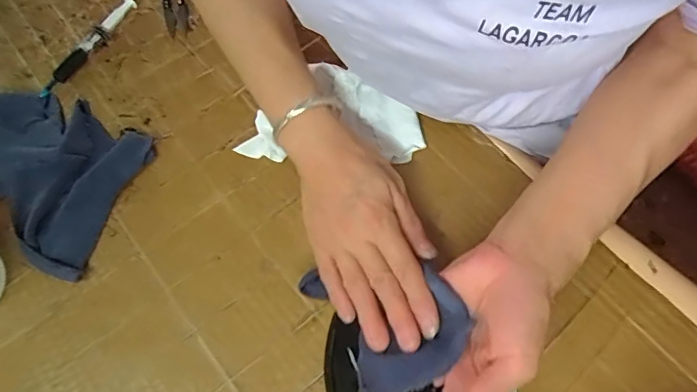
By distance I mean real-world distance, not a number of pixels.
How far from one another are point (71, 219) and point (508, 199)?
356 millimetres

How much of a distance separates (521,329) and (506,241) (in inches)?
2.27

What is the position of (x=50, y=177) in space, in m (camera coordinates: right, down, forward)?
(-0.249, -0.016, 0.401)

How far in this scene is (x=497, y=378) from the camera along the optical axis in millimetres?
296

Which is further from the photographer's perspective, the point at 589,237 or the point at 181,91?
the point at 181,91

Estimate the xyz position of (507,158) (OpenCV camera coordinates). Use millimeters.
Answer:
(134, -33, 415)

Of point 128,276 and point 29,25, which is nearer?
point 128,276

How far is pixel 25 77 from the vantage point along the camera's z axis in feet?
1.475

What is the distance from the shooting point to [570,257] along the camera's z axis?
1.061 feet

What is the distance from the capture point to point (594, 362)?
362 mm

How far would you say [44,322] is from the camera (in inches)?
14.62

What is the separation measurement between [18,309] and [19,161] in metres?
0.122

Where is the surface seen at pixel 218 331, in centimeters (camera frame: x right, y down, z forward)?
(-9.8, 10.0, 37.3)

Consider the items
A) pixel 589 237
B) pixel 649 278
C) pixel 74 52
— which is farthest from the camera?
pixel 74 52

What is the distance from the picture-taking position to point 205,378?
36.0 centimetres

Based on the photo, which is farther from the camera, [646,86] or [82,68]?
[82,68]

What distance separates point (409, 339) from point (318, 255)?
9.1 cm

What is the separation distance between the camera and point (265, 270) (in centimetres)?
39.0

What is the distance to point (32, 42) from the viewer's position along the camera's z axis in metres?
0.462

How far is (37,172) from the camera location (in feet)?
1.316

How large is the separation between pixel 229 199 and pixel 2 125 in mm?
208

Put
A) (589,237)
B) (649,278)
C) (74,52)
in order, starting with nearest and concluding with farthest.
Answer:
(589,237), (649,278), (74,52)

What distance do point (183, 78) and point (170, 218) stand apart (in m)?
0.138
